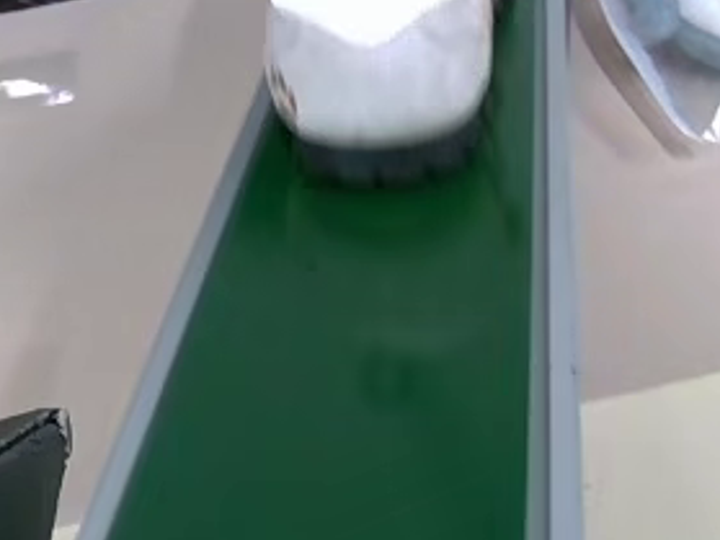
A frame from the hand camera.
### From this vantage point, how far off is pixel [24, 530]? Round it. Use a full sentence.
The distance from the camera to pixel [24, 530] is 9 cm.

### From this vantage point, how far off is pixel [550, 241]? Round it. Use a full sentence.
The distance from the camera to pixel [550, 241] is 23 cm.

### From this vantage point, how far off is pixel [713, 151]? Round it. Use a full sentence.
The distance from the camera to pixel [713, 151] is 39 cm.

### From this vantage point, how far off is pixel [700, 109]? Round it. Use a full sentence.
The distance from the camera to pixel [700, 109] is 40 cm.

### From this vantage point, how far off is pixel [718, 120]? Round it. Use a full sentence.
The distance from the camera to pixel [718, 120] is 40 cm.

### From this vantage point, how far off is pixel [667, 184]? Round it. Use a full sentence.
The distance from the camera to pixel [667, 184] is 37 cm.

